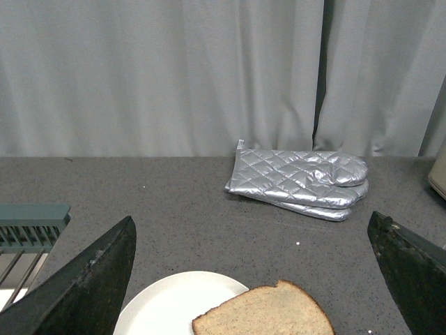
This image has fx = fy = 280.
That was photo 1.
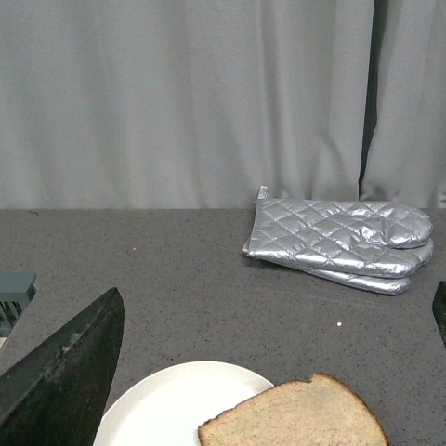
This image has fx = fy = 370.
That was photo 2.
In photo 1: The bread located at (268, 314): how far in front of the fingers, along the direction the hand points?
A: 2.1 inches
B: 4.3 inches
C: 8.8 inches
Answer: B
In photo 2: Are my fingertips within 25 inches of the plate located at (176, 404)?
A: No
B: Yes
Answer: B
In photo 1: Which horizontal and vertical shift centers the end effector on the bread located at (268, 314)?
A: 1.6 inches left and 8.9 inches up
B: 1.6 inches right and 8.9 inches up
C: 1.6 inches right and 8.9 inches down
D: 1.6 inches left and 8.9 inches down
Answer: C
